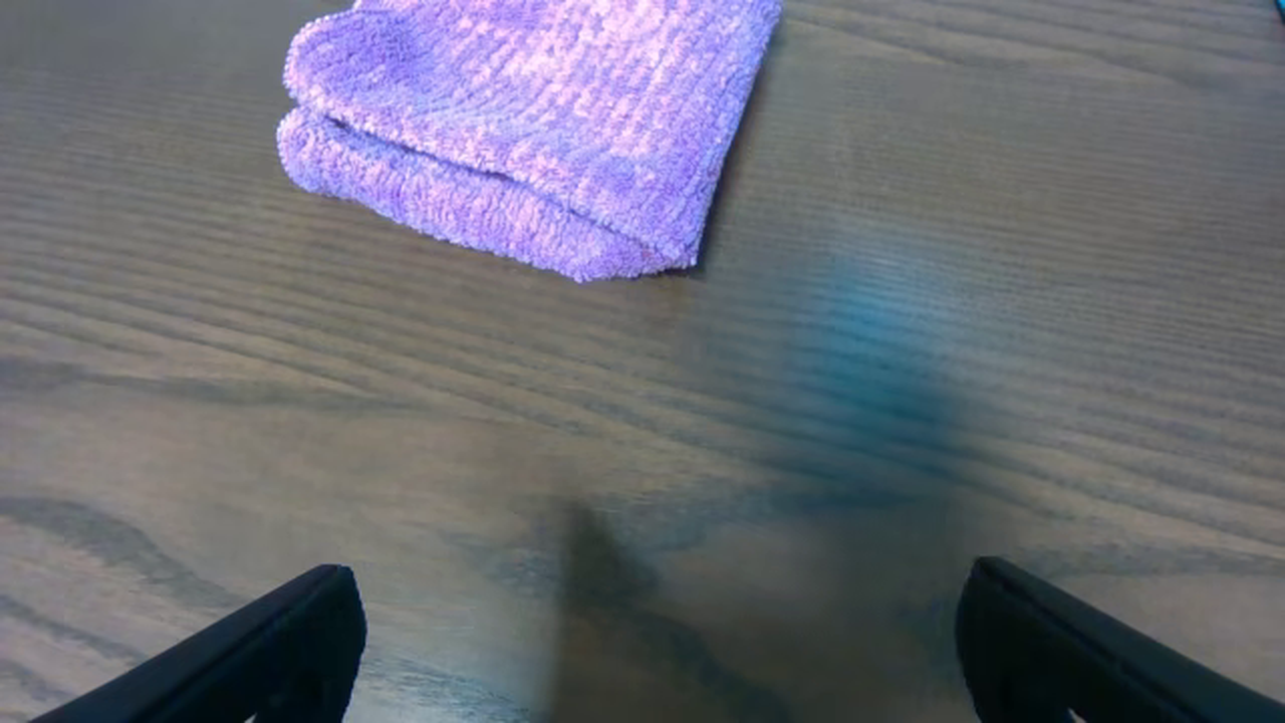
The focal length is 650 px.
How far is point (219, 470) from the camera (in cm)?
19.2
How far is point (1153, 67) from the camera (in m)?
0.251
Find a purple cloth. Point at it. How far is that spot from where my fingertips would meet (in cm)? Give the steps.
Where the fingertips would meet: pixel (641, 594), depth ≈ 9.5 cm
Purple cloth: pixel (519, 121), depth ≈ 21.4 cm
Ahead = object depth − fingertip depth = 21.4 − 9.5 = 11.9 cm
Right of the fingertips ≈ -4.2 cm
Down from the fingertips ≈ -11.3 cm
Straight-line distance = √(ahead² + right² + down²) = √(11.9² + (-4.2)² + (-11.3)²) = 16.9 cm
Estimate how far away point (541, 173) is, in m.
0.200
